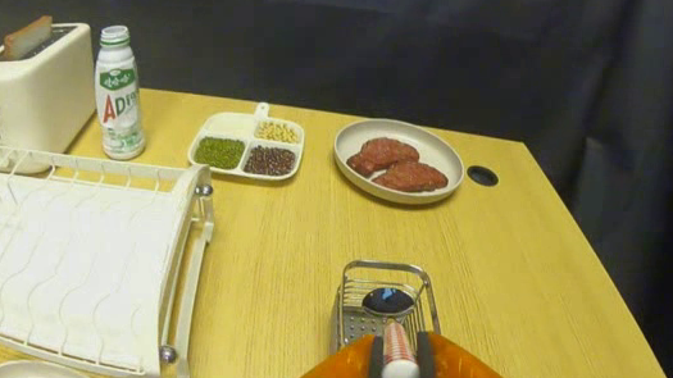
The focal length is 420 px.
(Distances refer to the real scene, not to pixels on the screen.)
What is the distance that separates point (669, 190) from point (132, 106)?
3.481 ft

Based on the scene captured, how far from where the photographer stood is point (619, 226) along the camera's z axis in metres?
0.87

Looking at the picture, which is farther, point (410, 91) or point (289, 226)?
point (410, 91)

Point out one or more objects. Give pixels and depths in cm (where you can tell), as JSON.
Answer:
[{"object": "wooden table", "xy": [551, 301], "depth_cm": 43.7}, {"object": "toaster", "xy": [28, 90]}, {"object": "bottle", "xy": [119, 94], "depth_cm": 46.8}, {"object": "white dish rack", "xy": [39, 263]}, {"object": "small wire basket", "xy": [385, 304]}]

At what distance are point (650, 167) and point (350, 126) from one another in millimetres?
721

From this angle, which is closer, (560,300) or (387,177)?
(560,300)

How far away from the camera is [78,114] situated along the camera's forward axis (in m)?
0.53

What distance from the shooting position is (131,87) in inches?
18.85

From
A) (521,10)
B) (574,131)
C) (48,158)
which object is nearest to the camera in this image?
(48,158)

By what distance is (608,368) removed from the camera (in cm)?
35.1

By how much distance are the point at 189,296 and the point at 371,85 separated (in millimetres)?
699

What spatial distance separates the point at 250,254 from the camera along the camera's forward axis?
446 mm

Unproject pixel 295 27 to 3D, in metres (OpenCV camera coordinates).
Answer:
(-0.096, -0.383, 0.818)

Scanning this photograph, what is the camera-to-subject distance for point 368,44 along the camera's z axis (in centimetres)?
85.1

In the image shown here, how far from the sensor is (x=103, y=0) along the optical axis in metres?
0.72

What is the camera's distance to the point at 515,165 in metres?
0.70

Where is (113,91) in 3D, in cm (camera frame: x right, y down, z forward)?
(-28.3, -13.3, 45.9)

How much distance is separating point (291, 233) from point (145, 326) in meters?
0.26
